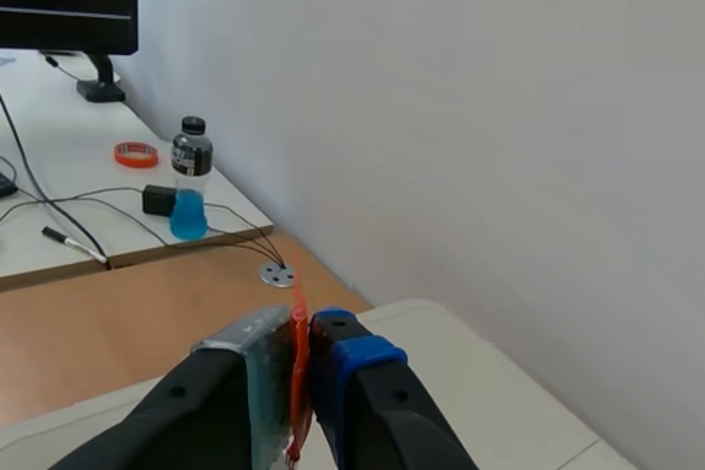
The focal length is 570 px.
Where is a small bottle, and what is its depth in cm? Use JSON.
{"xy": [193, 151], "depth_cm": 97.6}
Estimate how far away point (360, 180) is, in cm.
98.5
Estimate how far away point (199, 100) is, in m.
1.328
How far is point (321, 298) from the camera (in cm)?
105.3
